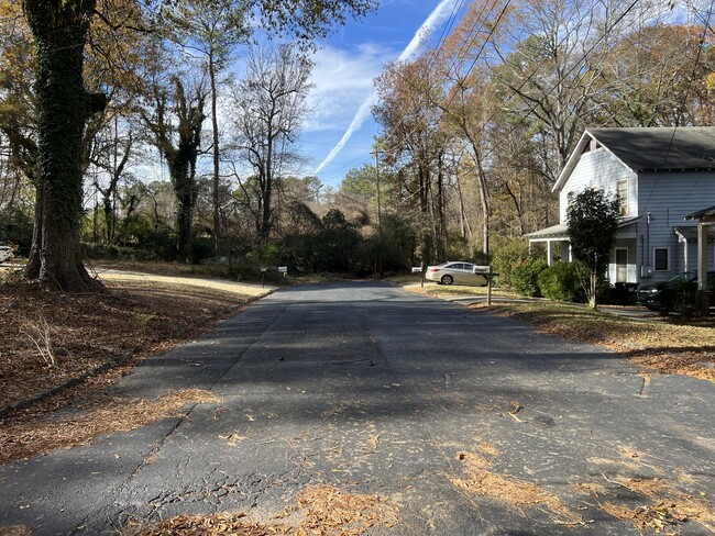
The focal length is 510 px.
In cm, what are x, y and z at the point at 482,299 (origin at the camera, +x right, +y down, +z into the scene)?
(502, 126, 2047)

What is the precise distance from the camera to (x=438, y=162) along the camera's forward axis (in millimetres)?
46250

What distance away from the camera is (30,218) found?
41219 mm

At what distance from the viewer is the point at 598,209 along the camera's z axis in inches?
602

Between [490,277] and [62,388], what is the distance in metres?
14.6

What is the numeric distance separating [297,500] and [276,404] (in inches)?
93.2

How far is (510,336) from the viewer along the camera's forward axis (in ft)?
36.1

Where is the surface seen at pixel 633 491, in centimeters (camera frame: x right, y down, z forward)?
(194, 157, 357)

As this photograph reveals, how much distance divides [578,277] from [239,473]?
1798 centimetres

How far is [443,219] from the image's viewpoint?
47844 millimetres

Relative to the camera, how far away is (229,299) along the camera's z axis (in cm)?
2102

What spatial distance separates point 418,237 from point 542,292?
21960mm

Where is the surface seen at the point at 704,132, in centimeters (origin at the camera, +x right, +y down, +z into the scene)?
(1628, -637, 2386)

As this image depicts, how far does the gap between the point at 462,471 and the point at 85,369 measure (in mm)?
6072

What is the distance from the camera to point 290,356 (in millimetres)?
8727

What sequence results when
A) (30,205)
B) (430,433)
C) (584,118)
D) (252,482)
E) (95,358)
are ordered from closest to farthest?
(252,482)
(430,433)
(95,358)
(584,118)
(30,205)

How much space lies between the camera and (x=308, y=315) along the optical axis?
15.3 meters

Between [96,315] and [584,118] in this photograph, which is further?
[584,118]

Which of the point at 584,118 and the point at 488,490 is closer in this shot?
the point at 488,490

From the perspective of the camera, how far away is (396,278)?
133 feet

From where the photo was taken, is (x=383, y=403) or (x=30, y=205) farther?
(x=30, y=205)

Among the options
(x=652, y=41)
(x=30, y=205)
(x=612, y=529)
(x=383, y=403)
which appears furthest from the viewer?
(x=30, y=205)

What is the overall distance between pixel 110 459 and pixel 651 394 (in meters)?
5.95
